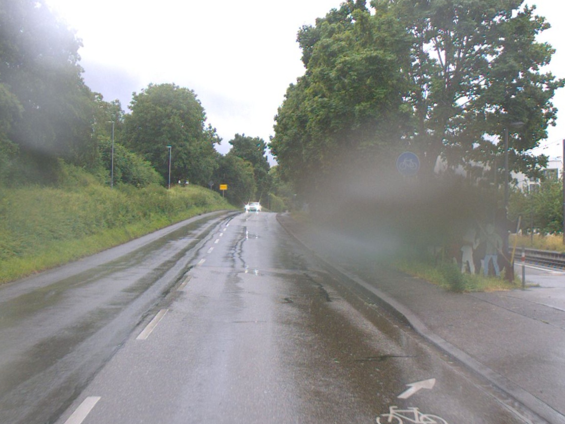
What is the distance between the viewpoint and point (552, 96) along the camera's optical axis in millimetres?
25849

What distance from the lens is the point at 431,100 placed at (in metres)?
28.3

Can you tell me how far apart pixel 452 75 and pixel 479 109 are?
13.4ft

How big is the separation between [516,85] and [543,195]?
58714mm

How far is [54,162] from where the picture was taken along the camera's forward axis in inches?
2275

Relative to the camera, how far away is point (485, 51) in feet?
93.4

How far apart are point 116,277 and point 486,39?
507 inches

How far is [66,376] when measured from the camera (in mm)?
7574

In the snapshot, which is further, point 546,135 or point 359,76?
point 546,135

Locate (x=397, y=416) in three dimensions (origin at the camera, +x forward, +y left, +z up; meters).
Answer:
(6.27, -0.88, -1.49)

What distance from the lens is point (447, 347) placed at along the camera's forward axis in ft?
31.3

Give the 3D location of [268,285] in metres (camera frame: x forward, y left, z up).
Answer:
(17.67, 0.30, -1.50)

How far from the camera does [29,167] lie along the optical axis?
4825 cm

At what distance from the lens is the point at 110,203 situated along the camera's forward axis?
128 feet

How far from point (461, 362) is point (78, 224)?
21.5m

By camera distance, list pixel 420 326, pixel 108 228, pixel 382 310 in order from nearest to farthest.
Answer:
pixel 420 326 < pixel 382 310 < pixel 108 228

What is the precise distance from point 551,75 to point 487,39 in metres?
3.06

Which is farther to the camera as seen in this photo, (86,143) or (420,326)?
(86,143)

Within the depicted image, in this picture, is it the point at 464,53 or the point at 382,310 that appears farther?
the point at 464,53

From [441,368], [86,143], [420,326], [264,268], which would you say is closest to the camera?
[441,368]

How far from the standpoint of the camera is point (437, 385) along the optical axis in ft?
24.7

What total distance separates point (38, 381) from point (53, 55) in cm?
4354

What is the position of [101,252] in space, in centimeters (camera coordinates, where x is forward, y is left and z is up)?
(2600, 579, -125)
